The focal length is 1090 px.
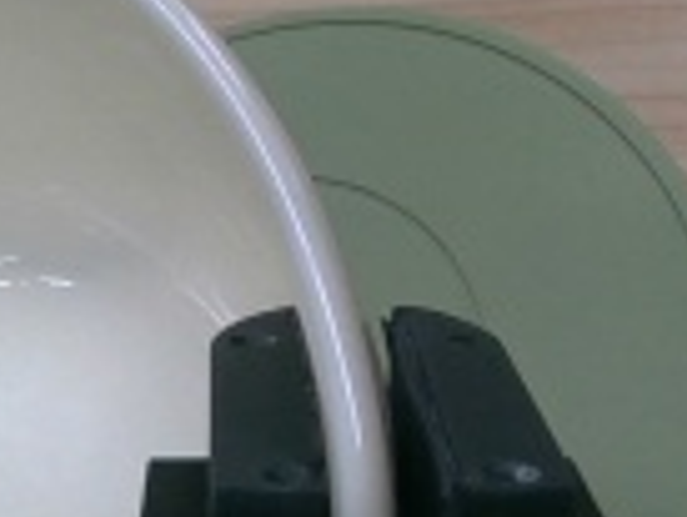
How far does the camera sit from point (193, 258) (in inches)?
6.39

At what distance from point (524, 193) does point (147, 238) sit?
64 mm

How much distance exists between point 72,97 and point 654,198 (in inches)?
3.62

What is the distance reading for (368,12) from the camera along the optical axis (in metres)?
0.213

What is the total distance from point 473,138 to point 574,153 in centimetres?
1.8

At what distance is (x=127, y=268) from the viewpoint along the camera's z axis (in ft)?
0.560

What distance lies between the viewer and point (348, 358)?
83 millimetres

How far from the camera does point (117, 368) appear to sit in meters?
0.171

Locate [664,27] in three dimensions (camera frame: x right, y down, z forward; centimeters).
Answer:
(5.5, -4.0, 19.7)

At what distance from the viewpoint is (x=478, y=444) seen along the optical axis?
0.079 metres

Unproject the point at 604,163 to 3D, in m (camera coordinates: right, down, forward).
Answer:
(0.042, -0.015, 0.184)

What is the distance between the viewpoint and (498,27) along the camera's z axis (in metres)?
0.208

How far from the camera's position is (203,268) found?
0.162m

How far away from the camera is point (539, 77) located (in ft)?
0.642

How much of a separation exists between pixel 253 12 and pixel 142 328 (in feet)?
0.283

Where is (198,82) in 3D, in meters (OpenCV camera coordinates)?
(-0.013, -0.016, 0.099)
